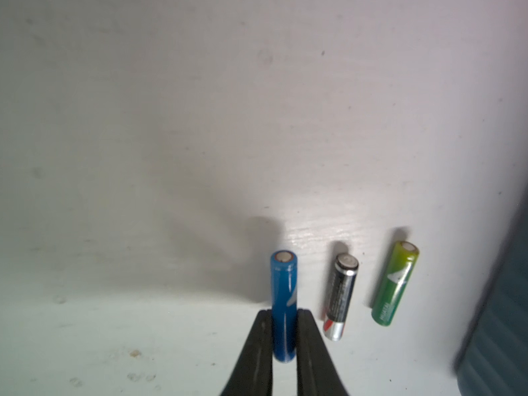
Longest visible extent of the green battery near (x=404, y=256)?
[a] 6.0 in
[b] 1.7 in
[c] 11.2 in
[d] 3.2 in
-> [b] 1.7 in
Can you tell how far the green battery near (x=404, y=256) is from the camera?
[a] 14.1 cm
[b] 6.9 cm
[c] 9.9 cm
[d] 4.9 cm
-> [c] 9.9 cm
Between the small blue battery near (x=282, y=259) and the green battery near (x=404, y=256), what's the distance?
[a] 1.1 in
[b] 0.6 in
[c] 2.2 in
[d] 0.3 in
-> [c] 2.2 in
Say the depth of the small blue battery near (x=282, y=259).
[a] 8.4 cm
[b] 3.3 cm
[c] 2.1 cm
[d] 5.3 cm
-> [a] 8.4 cm
